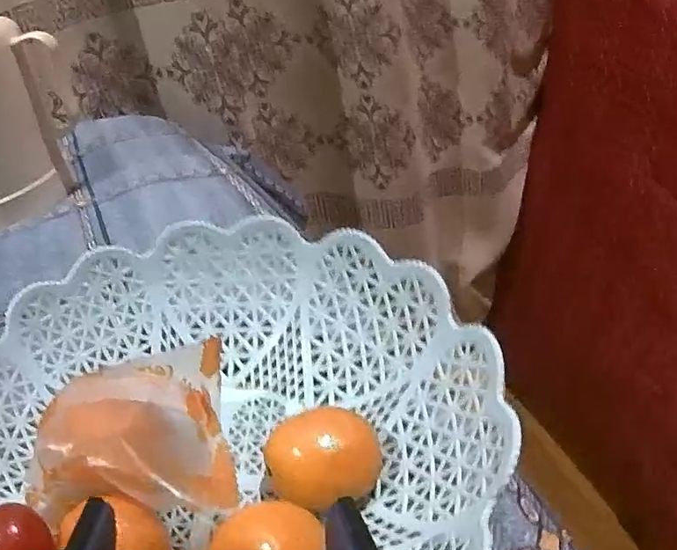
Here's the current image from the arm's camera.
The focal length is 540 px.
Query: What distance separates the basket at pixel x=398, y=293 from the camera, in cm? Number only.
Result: 22.2
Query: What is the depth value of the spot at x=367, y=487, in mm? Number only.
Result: 177
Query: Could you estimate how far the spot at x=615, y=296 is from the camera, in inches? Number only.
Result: 34.0
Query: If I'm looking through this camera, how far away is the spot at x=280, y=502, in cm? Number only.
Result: 15.3
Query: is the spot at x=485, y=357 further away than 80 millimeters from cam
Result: Yes.
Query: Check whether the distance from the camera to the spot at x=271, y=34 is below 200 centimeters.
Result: Yes.
